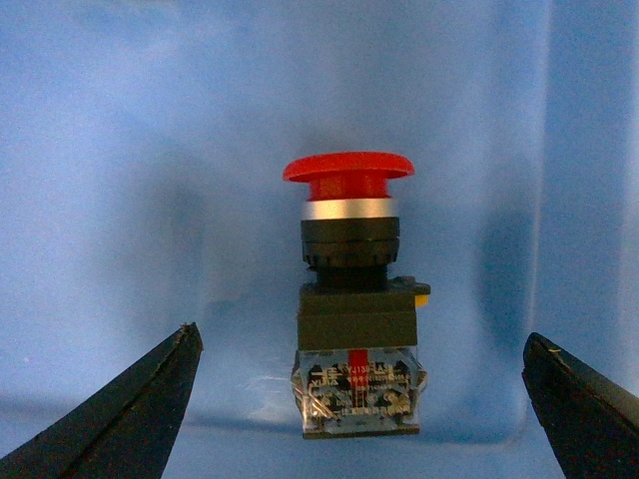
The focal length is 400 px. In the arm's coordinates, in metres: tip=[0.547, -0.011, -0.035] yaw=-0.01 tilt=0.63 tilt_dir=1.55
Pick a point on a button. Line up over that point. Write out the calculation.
Button: at (352, 300)
Where the gripper would land: (352, 327)
Error right in the picture: about 0.000 m
Error up in the picture: about 0.007 m
Picture right, in the arm's axes = (cos(yaw), sin(yaw)) = (cos(-0.01), sin(-0.01)) = (1.000, -0.010)
Picture up, in the arm's axes = (-sin(yaw), cos(yaw)) = (0.010, 1.000)
Move = error right * picture right + error up * picture up = 0.000 * (1.000, -0.010) + 0.007 * (0.010, 1.000) = (0.000, 0.007) m
New position = tip + move = (0.547, -0.011) + (0.000, 0.007) = (0.547, -0.004) m
Length of the move = sqrt(0.000^2 + 0.007^2) = 0.007 m
Lined up before the move (within 0.02 m)? 0.007 < 0.02, so yes
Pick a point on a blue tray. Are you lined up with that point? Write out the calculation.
Blue tray: at (149, 150)
Where the gripper would land: (352, 327)
Error right in the picture: about -0.069 m
Error up in the picture: about 0.057 m
Picture right, in the arm's axes = (cos(yaw), sin(yaw)) = (cos(-0.01), sin(-0.01)) = (1.000, -0.010)
Picture up, in the arm's axes = (-sin(yaw), cos(yaw)) = (0.010, 1.000)
Move = error right * picture right + error up * picture up = -0.069 * (1.000, -0.010) + 0.057 * (0.010, 1.000) = (-0.068, 0.058) m
New position = tip + move = (0.547, -0.011) + (-0.068, 0.058) = (0.479, 0.047) m
Length of the move = sqrt((-0.068)^2 + 0.058^2) = 0.089 m
Lined up (within 0.02 m)? 0.089 >= 0.02, so no
